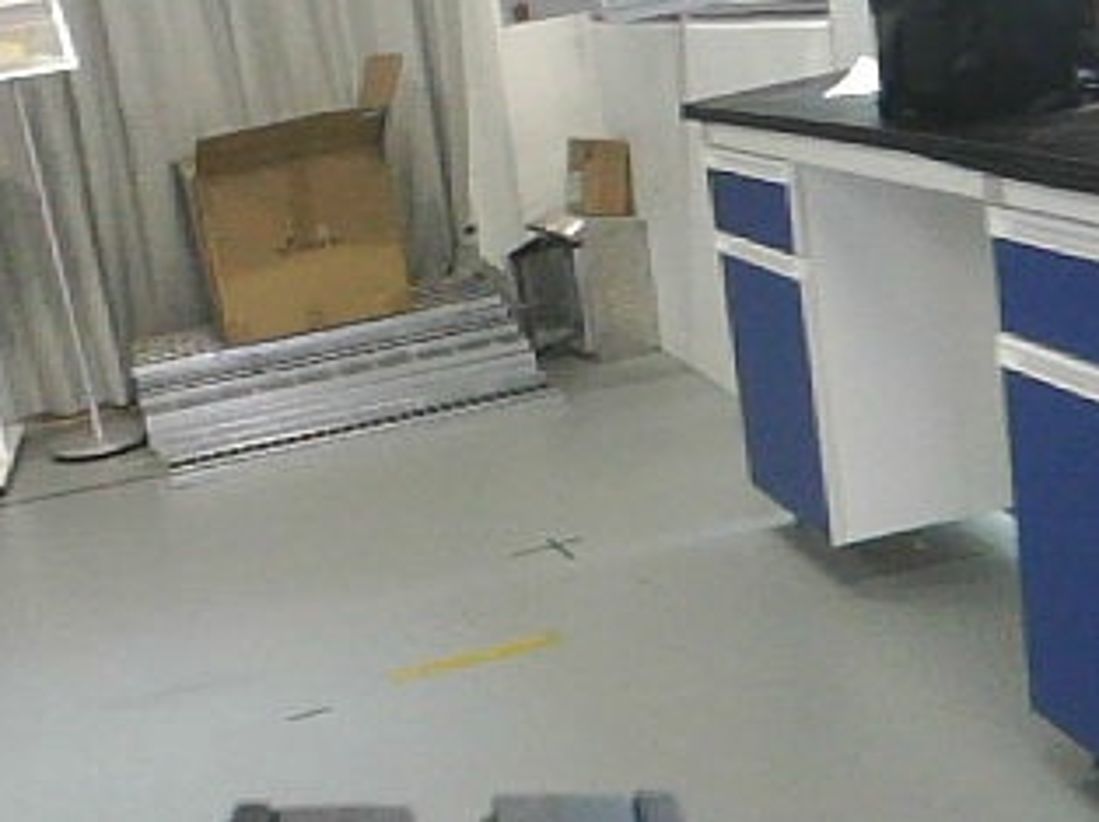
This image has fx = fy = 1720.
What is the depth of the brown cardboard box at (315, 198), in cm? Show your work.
Physical size ≈ 50.0 cm
Edges: (198, 203), (397, 196)
Size in pixels = sqrt((397 - 198)^2 + (203 - 196)^2) = 199 px
Distance from the camera = focal length * physical size / size in pixels = 1720 * 50.0 / 199 = 432.2 cm
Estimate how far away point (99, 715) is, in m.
2.740
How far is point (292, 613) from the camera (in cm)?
303.8
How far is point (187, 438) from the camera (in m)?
4.162
